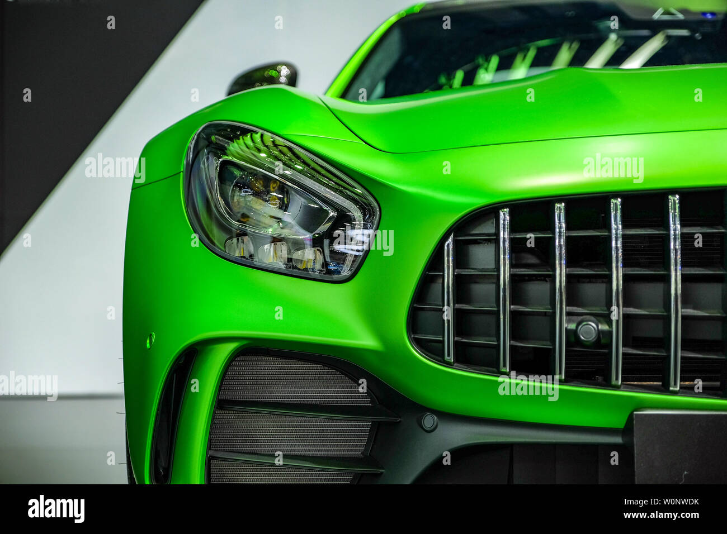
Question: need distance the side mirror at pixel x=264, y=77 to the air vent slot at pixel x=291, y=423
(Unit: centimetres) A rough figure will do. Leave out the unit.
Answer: 88

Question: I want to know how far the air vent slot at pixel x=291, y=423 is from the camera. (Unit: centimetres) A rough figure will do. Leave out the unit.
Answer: 120

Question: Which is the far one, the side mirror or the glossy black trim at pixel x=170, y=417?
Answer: side mirror

